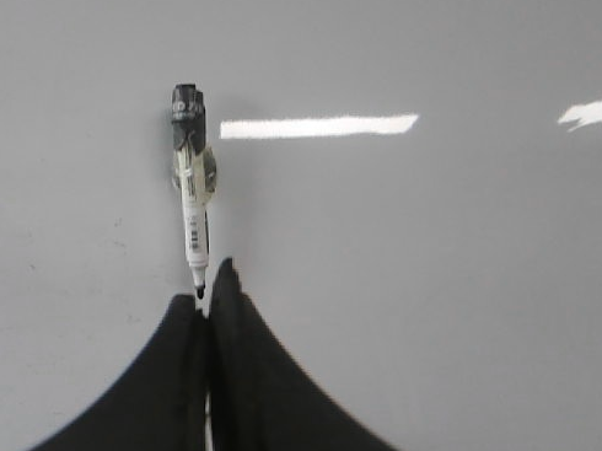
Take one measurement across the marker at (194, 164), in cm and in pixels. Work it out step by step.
Real size ~ 13.8 cm
Edge pixels: (191, 83), (201, 297)
Size in the image = sqrt((201 - 191)**2 + (297 - 83)**2) = 214 px
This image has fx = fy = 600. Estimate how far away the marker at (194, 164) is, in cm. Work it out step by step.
Depth = focal length * real size / size in the image = 600 * 13.8 / 214 = 38.7 cm
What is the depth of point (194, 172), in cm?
37.1
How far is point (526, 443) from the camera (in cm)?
41.8
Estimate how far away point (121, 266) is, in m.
0.398
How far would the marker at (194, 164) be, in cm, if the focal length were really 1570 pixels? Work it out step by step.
Depth = focal length * real size / size in the image = 1570 * 13.8 / 214 = 101.2 cm
